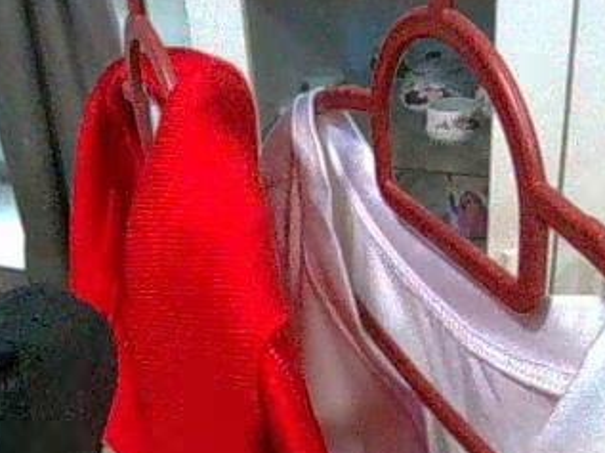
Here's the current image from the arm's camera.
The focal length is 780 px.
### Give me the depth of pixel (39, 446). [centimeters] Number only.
7.5

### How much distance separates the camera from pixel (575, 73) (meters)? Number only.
0.636

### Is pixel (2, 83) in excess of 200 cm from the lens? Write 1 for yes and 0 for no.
0

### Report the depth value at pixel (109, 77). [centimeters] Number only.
33.6

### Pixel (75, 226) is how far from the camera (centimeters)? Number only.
34.0

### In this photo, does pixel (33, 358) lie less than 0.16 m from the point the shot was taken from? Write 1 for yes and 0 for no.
1

